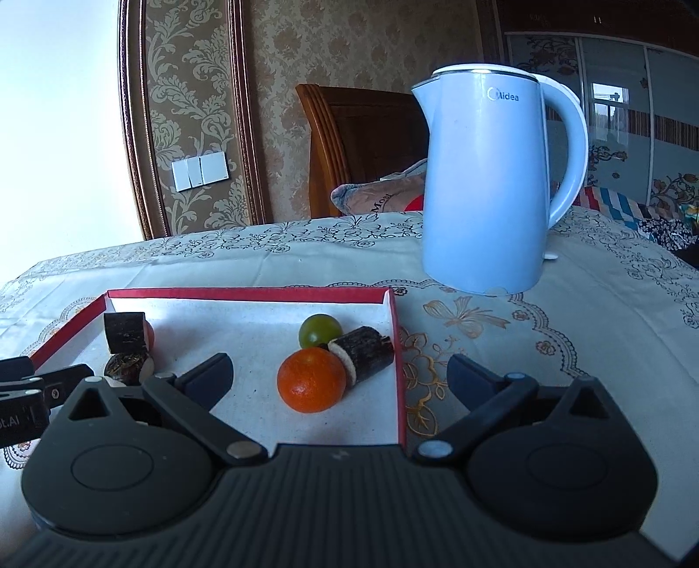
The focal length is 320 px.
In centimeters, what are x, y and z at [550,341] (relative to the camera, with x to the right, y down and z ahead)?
(17.6, 5.5, 22.8)

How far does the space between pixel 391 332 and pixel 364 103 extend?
125.4cm

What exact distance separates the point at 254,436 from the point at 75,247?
0.914m

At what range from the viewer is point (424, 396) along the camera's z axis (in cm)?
20.2

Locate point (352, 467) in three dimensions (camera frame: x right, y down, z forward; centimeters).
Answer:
(0.2, 3.4, 5.1)

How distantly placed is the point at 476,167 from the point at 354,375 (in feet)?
0.725

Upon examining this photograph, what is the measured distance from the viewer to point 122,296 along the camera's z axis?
0.304 meters

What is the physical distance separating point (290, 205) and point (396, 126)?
0.638 metres

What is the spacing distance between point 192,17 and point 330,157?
700 mm

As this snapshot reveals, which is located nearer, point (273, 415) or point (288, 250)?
point (273, 415)

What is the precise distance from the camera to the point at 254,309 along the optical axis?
28.9 centimetres

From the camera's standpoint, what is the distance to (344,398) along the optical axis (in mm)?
205

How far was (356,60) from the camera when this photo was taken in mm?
1230

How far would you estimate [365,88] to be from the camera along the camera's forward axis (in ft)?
4.324

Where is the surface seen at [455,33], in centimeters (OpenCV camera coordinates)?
(81.9, -171.6, 172.2)

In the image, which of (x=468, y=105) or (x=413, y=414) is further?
(x=468, y=105)

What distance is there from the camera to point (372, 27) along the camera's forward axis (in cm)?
123.4

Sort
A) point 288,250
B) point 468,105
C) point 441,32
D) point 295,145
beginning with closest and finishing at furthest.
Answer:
point 468,105 → point 288,250 → point 295,145 → point 441,32

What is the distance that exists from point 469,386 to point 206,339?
0.782 feet

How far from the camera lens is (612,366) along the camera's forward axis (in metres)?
0.185

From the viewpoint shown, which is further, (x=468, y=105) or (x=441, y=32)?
(x=441, y=32)

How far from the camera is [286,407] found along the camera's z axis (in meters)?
0.200

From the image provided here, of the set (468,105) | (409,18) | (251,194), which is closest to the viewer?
(468,105)
